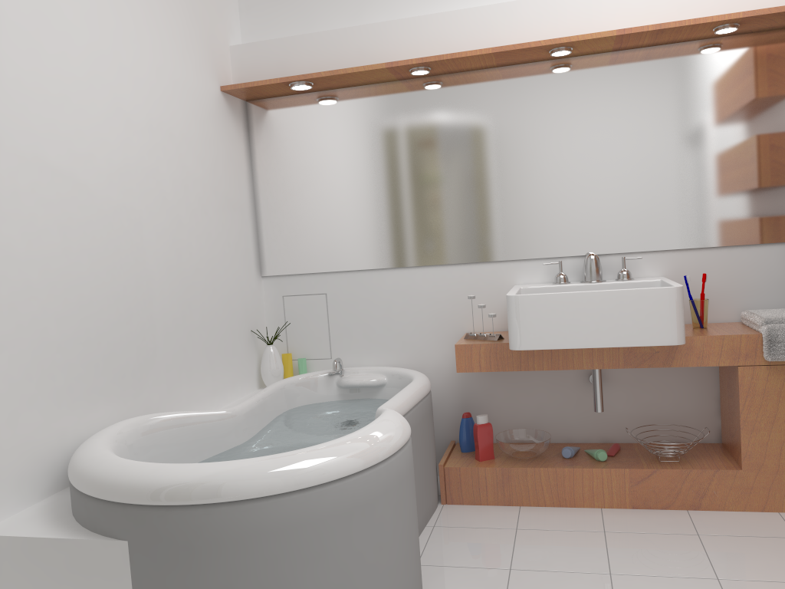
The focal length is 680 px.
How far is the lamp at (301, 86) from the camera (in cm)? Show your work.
Edges: (289, 86), (313, 86)
Physical span ≈ 11.2 cm
Span in pixels = 313 - 289 = 24 px
Depth = focal length * physical span / span in pixels = 680 * 11.2 / 24 = 317.3 cm
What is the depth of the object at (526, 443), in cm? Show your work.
Edges: (496, 438), (550, 438)
Physical span ≈ 24.3 cm
Span in pixels = 550 - 496 = 54 px
Depth = focal length * physical span / span in pixels = 680 * 24.3 / 54 = 306.0 cm
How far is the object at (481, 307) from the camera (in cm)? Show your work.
Edges: (464, 336), (503, 336)
Physical span ≈ 17.2 cm
Span in pixels = 503 - 464 = 39 px
Depth = focal length * physical span / span in pixels = 680 * 17.2 / 39 = 299.9 cm
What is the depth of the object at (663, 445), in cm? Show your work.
Edges: (627, 432), (709, 432)
Physical span ≈ 35.1 cm
Span in pixels = 709 - 627 = 82 px
Depth = focal length * physical span / span in pixels = 680 * 35.1 / 82 = 291.1 cm
